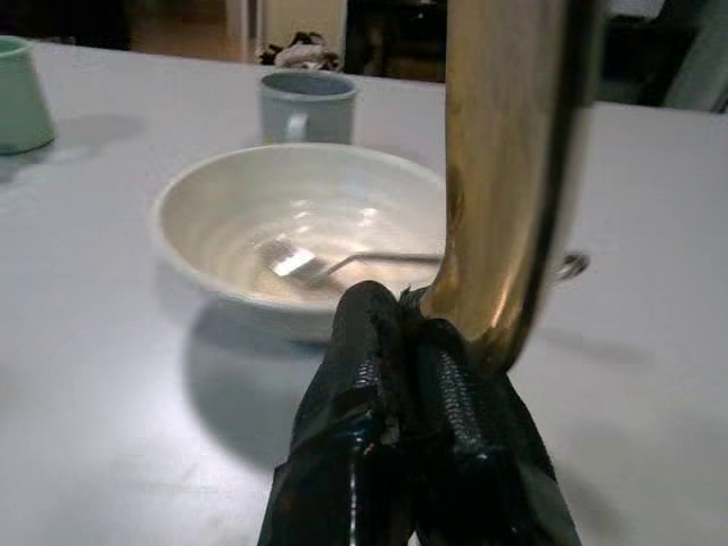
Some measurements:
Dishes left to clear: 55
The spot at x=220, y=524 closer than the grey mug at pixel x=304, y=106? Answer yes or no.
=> Yes.
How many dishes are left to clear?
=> 55 dishes
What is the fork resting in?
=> The white bowl
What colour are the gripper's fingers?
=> The gripper's fingers are black.
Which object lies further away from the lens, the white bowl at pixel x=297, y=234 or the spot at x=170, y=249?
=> The farther one is the white bowl at pixel x=297, y=234.
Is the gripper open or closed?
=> The gripper looks closed, with its fingers together.
